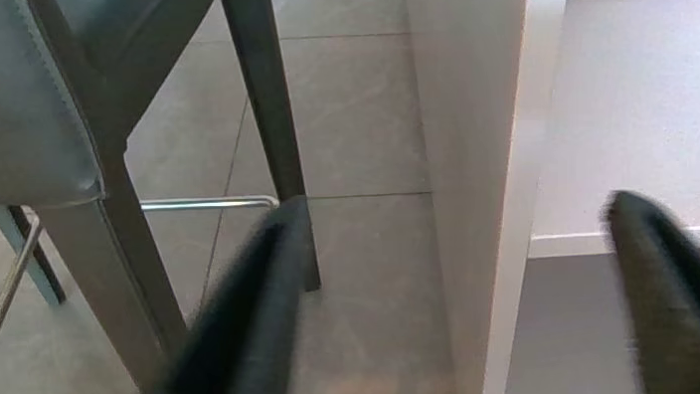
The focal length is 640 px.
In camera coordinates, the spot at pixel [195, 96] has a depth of 139.8 centimeters.
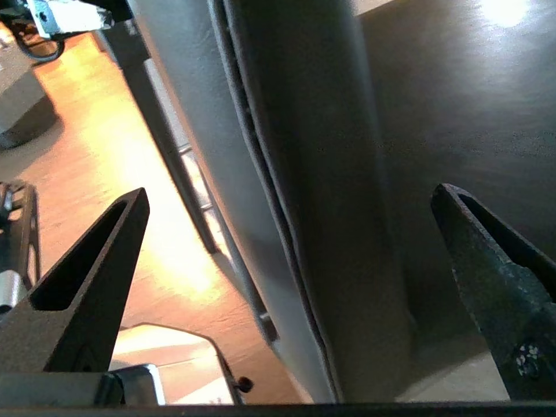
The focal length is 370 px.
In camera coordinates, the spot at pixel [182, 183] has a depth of 83.1 centimeters.
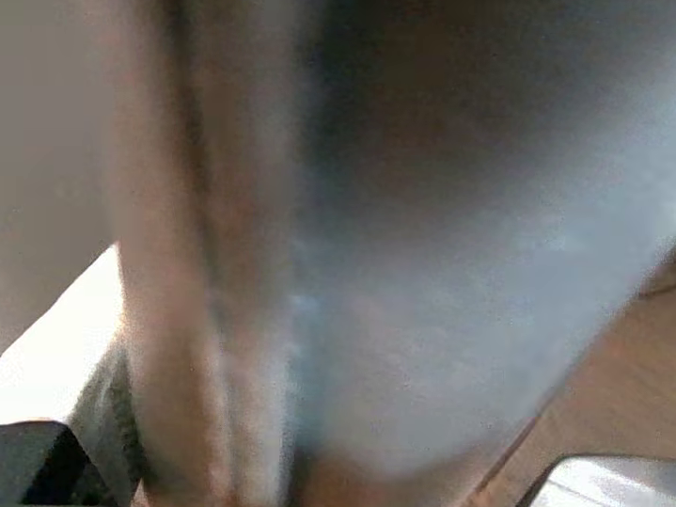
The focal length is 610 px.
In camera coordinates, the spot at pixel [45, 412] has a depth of 7.7 centimeters.
